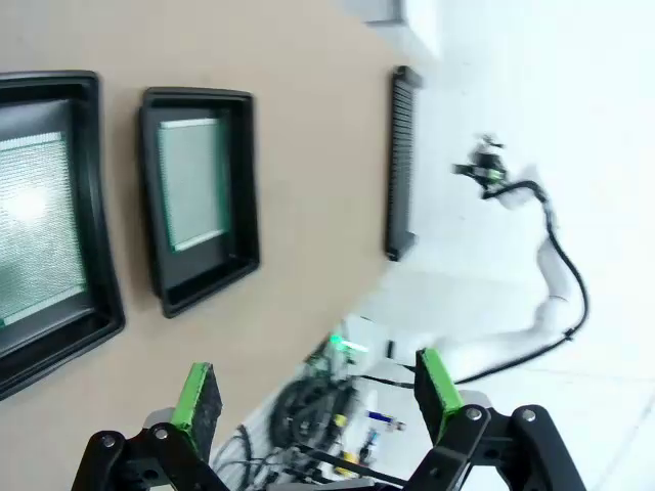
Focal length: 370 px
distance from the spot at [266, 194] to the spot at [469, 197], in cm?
167.2cm.
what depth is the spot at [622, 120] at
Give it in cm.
136.3cm.
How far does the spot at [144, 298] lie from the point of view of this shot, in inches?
11.5in.
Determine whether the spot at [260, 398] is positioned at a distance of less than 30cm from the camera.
No.
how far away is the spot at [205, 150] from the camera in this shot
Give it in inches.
13.2in.
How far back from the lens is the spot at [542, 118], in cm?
158.2cm.
